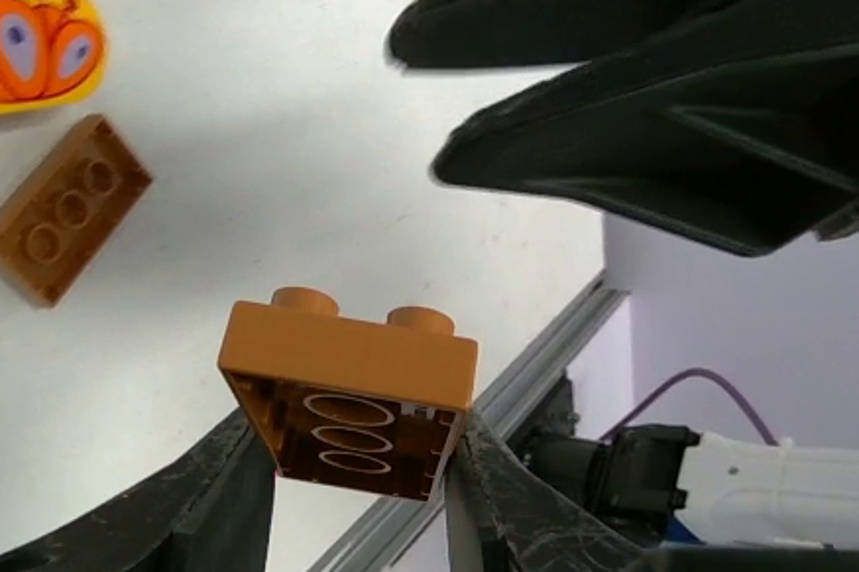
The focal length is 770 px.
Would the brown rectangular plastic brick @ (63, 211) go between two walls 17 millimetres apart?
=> no
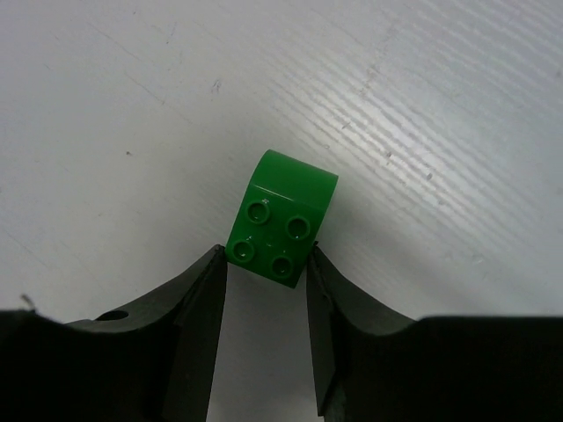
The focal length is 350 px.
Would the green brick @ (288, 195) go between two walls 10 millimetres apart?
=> no
